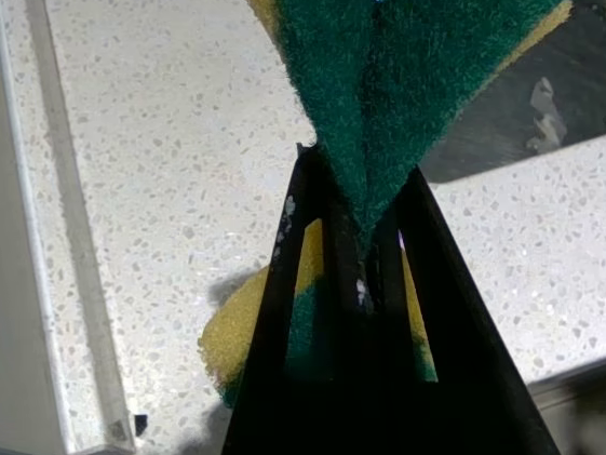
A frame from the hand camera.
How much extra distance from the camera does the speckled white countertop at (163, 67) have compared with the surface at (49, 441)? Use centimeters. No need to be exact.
11cm

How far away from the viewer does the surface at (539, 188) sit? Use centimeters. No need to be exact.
33cm

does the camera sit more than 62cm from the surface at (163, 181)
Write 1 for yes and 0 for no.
0

